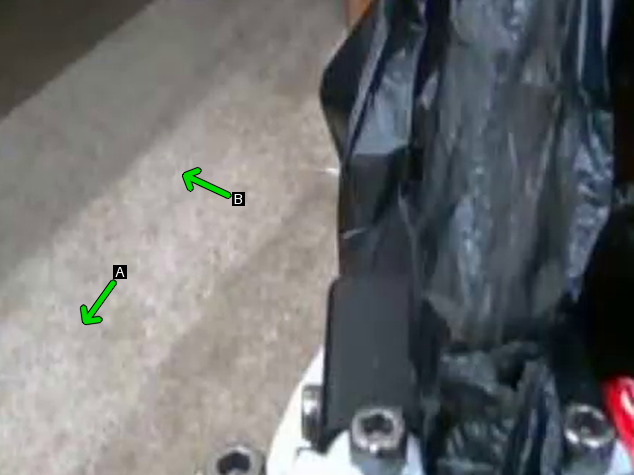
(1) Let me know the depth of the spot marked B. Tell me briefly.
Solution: Somewhere near 68.2 cm.
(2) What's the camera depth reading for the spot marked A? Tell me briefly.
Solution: About 57.8 cm.
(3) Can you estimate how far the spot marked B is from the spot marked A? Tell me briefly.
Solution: Approximately 15.2 cm.
